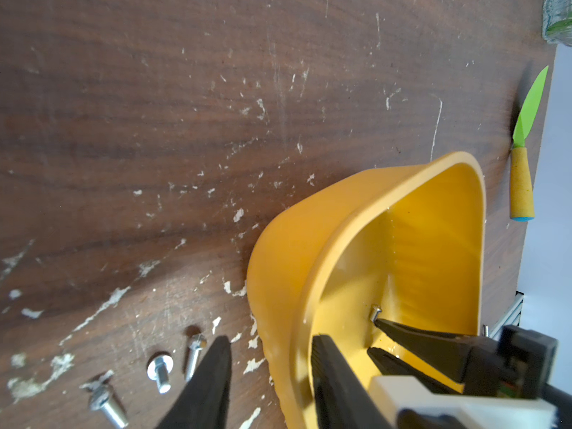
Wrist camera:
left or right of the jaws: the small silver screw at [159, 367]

left

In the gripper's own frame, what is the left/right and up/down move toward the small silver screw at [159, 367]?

2.1 inches to the left, 1.2 inches down

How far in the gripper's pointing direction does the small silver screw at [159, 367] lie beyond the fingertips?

approx. 0.5 inches

